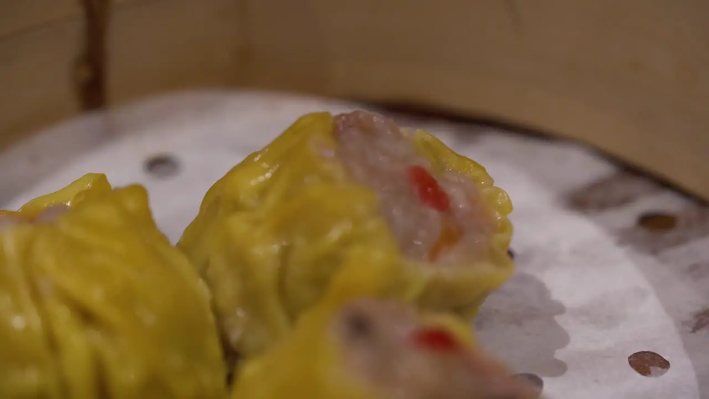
[INFO] the pleated dumpling wrapper at pixel x=342, y=214 maximum length: 42 millimetres.
